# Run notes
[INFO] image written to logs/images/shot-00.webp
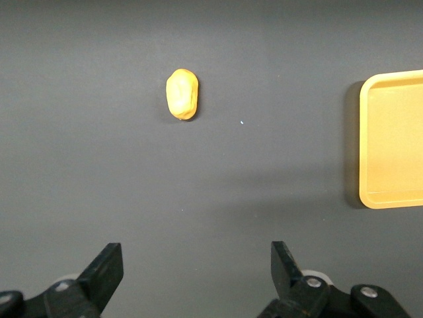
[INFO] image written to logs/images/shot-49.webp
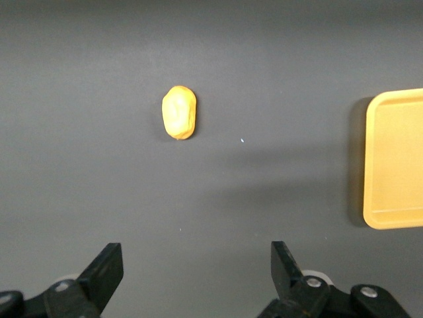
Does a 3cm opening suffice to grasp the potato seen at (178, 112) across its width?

No

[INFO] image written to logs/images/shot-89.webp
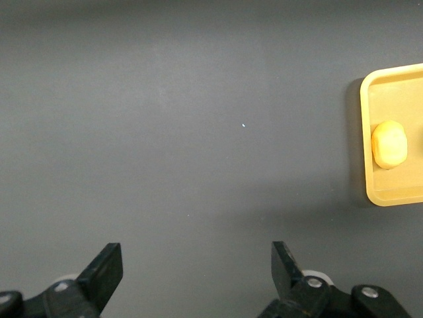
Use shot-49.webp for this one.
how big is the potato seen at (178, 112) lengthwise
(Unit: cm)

About 9.3cm

